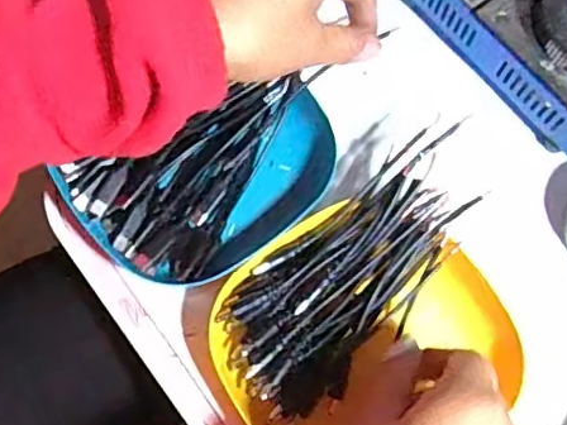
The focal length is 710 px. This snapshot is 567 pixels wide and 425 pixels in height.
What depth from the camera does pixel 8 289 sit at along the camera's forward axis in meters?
0.49

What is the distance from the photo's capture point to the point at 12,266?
48.6cm

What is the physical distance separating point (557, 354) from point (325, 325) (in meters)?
0.13

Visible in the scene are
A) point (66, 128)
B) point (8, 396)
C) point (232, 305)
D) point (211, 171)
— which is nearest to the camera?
point (66, 128)

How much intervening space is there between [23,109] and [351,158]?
0.616 feet

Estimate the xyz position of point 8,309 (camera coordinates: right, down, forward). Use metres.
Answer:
(-0.192, 0.068, 0.489)

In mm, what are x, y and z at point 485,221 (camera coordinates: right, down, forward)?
(114, 5, 404)

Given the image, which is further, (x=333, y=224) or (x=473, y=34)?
(x=473, y=34)

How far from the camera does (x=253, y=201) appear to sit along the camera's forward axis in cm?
40.0

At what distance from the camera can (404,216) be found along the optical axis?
36.8 cm

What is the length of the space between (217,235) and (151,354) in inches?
2.89

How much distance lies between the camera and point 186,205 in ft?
1.27

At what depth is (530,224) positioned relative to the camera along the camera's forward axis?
0.41 meters

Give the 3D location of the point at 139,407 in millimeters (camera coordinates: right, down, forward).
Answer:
(-102, 138, 496)

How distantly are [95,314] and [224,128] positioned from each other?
0.19 metres

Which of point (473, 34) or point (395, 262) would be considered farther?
point (473, 34)

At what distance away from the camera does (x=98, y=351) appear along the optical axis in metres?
0.50

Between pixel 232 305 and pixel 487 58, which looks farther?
pixel 487 58

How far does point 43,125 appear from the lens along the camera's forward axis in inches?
12.59

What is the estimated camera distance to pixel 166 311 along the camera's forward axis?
37.9cm

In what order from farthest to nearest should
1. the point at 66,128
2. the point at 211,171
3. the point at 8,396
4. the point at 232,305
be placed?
1. the point at 8,396
2. the point at 211,171
3. the point at 232,305
4. the point at 66,128

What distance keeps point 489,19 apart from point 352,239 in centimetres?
15.0

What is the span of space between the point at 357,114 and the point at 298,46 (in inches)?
4.04
